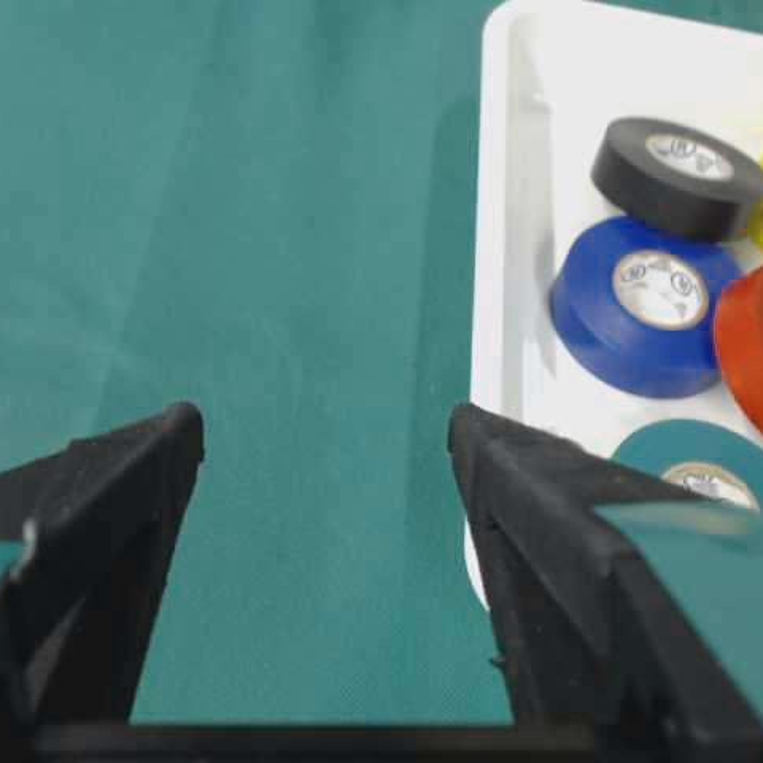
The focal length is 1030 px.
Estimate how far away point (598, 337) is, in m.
0.38
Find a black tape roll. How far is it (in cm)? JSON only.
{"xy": [668, 174], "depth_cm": 39.9}
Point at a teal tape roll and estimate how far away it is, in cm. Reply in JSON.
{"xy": [703, 457], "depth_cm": 35.4}
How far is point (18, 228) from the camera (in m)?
0.39
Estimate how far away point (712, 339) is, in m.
0.38
